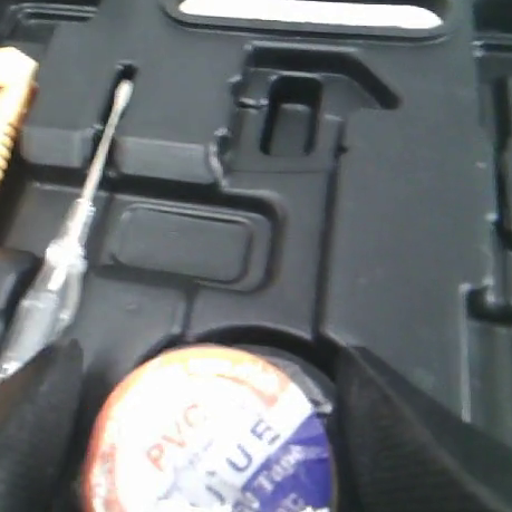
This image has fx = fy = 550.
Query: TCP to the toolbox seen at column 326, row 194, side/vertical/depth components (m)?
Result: 0.039 m right, 0.030 m up, 0.060 m forward
